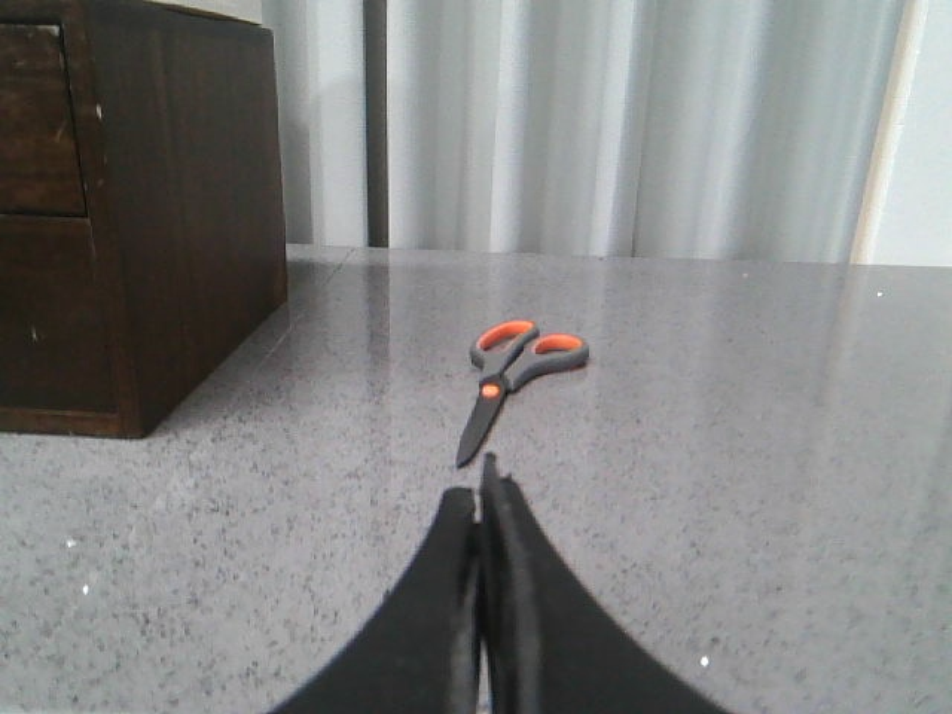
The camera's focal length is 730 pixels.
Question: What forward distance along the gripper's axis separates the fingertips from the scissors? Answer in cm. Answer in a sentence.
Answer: Along the gripper's pointing direction, the scissors lie ahead of the fingertips by 35.8 cm.

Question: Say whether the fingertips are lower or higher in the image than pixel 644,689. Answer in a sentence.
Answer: In the image, the fingertips appear higher than pixel 644,689.

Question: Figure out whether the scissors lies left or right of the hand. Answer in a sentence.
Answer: Compared with the jaws, the scissors are off to the right.

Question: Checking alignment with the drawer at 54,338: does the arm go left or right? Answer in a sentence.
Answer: For alignment with the drawer at 54,338, the direction of travel is left.

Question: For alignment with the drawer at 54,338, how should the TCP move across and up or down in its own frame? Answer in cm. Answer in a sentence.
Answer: The sideways and vertical offset from the gripper's axis to the drawer at 54,338 is 20.7 cm left and 5.4 cm down.

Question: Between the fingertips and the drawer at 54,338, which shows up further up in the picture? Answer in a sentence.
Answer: The drawer at 54,338 is further up in the picture.

